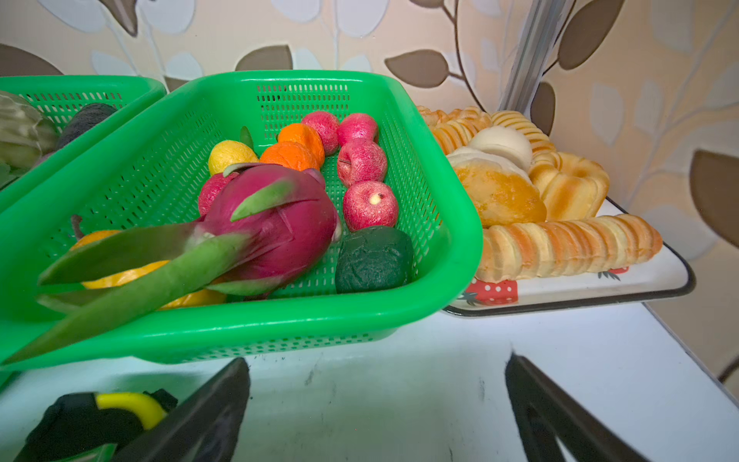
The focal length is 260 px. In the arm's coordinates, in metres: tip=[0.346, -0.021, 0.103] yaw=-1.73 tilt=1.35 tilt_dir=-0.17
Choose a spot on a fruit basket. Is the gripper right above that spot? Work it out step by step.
Fruit basket: at (134, 181)
Where the gripper would land: (369, 444)
Offset right in the picture ≈ -0.192 m
Offset up in the picture ≈ 0.141 m
Picture right, in the arm's axes = (cos(yaw), sin(yaw)) = (cos(-1.73), sin(-1.73)) = (-0.159, -0.987)
Picture up, in the arm's axes = (-sin(yaw), cos(yaw)) = (0.987, -0.159)
Move = offset right × picture right + offset up × picture up = -0.192 × (-0.159, -0.987) + 0.141 × (0.987, -0.159) = (0.170, 0.167) m
New position = tip + move = (0.346, -0.021) + (0.170, 0.167) = (0.516, 0.146) m
Length of the move = √(0.170² + 0.167²) = 0.238 m
Lined up (within 0.02 m)? 0.238 ≥ 0.02, so no
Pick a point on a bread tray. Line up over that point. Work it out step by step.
Bread tray: at (663, 278)
Where the gripper would land: (369, 444)
Offset right in the picture ≈ 0.264 m
Offset up in the picture ≈ 0.107 m
Picture right, in the arm's axes = (cos(yaw), sin(yaw)) = (cos(-1.73), sin(-1.73)) = (-0.159, -0.987)
Picture up, in the arm's axes = (-sin(yaw), cos(yaw)) = (0.987, -0.159)
Move = offset right × picture right + offset up × picture up = 0.264 × (-0.159, -0.987) + 0.107 × (0.987, -0.159) = (0.064, -0.278) m
New position = tip + move = (0.346, -0.021) + (0.064, -0.278) = (0.410, -0.299) m
Length of the move = √(0.064² + (-0.278)²) = 0.285 m
Lined up before moving (within 0.02 m)? 0.285 ≥ 0.02, so no
